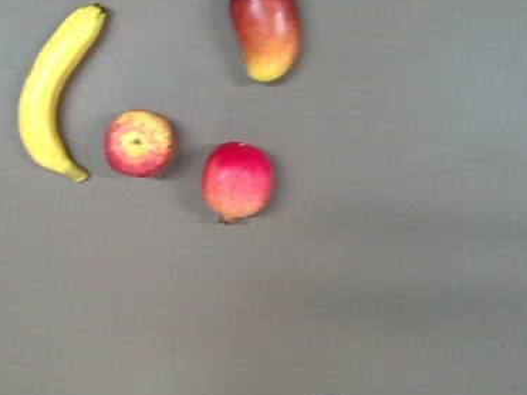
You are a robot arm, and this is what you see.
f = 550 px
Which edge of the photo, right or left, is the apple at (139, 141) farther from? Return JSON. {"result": "right"}
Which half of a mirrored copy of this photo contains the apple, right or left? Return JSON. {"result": "right"}
